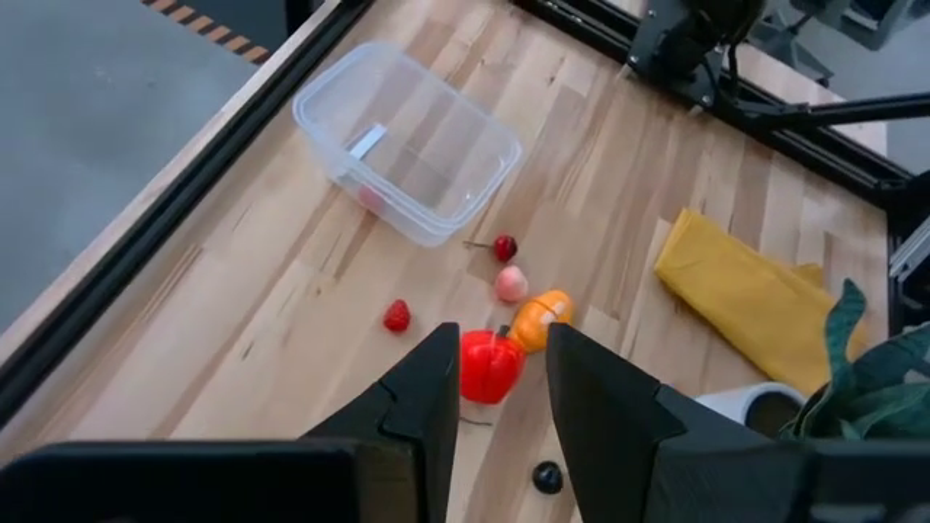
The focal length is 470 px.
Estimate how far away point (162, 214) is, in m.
0.388
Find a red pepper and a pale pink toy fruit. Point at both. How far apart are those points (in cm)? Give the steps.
Red pepper: pixel (491, 353), depth ≈ 37.3 cm
Pale pink toy fruit: pixel (512, 285), depth ≈ 42.9 cm
Gap across the image ≈ 5.6 cm
Depth gap = 42.9 - 37.3 = 5.6 cm
Distance = √(gap across the image² + depth gap²) = √(5.6² + 5.6²) = 7.9 cm
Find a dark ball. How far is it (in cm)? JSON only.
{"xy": [547, 472], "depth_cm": 37.8}
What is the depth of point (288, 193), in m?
0.431
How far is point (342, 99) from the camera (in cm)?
44.5
